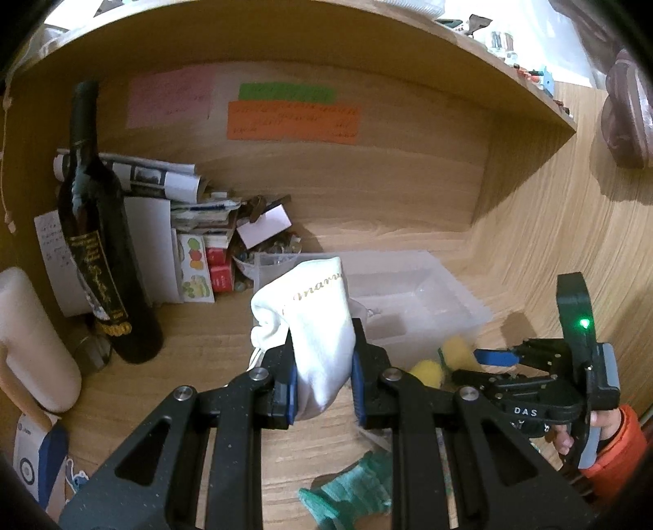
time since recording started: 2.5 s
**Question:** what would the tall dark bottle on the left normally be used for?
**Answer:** holding wine or a similar drink

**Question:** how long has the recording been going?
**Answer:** it's been going for 2.5 seconds.

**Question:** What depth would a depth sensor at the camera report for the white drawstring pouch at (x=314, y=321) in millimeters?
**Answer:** 96 millimeters

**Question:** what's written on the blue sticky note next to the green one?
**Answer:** there's no blue note, they're pink, orange and green

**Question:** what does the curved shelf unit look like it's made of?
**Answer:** wood or wood-look board

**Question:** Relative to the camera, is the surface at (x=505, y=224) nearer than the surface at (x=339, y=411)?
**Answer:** no

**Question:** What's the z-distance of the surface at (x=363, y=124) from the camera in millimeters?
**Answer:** 363 millimeters

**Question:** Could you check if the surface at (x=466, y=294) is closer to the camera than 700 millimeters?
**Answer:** yes

